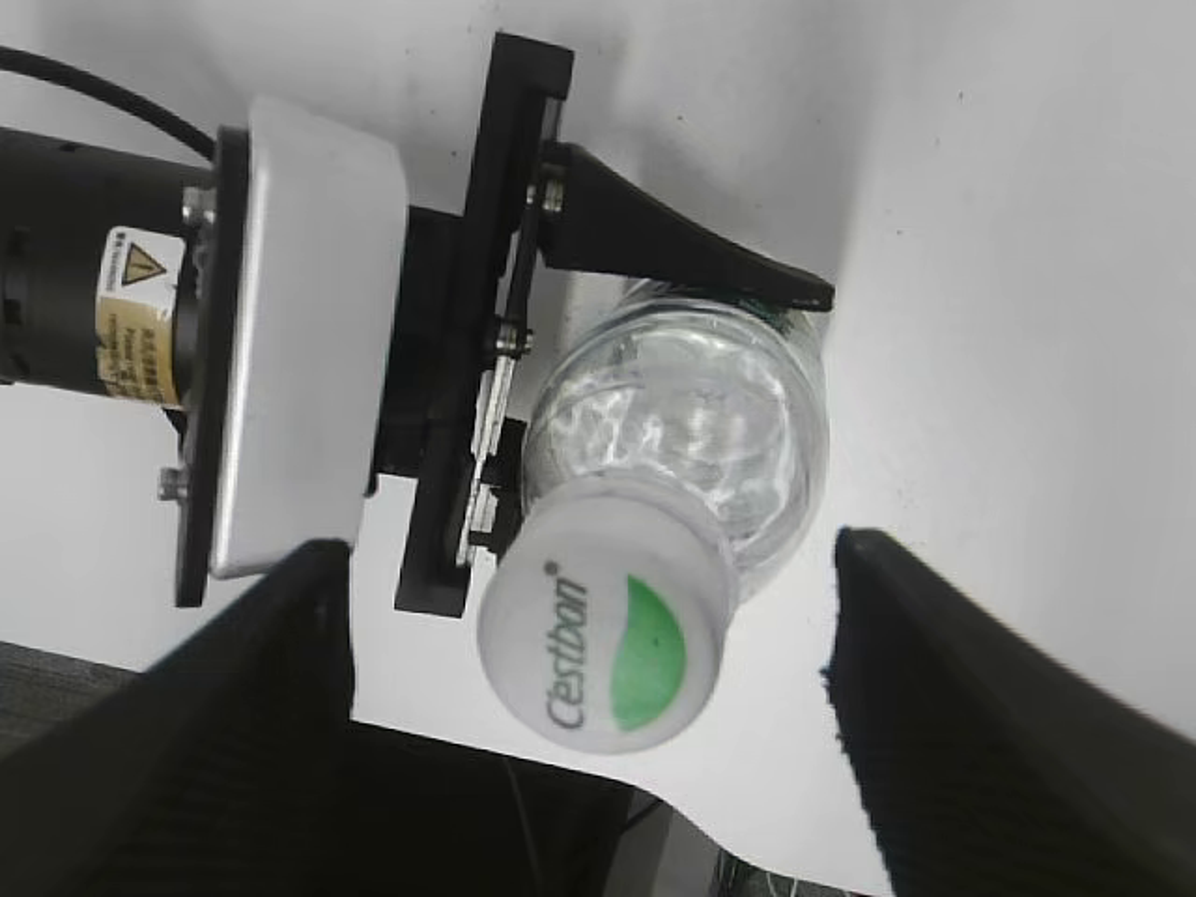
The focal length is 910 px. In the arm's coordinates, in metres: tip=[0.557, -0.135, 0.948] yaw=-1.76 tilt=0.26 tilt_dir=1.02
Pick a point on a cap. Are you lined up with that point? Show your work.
Cap: at (602, 632)
Spot straight below the gripper: (593, 606)
Gap right in the picture ~ 0.004 m
Gap up in the picture ~ 0.003 m
Picture right, in the arm's axes = (cos(yaw), sin(yaw)) = (cos(-1.76), sin(-1.76)) = (-0.188, -0.982)
Picture up, in the arm's axes = (-sin(yaw), cos(yaw)) = (0.982, -0.188)
Move = gap right * picture right + gap up * picture up = 0.004 * (-0.188, -0.982) + 0.003 * (0.982, -0.188) = (0.002, -0.004) m
Goal = tip + move = (0.557, -0.135) + (0.002, -0.004) = (0.559, -0.139) m
Length of the move = sqrt(0.002**2 + (-0.004)**2) = 0.004 m
Lined up (within 0.02 m)? 0.004 < 0.02, so yes
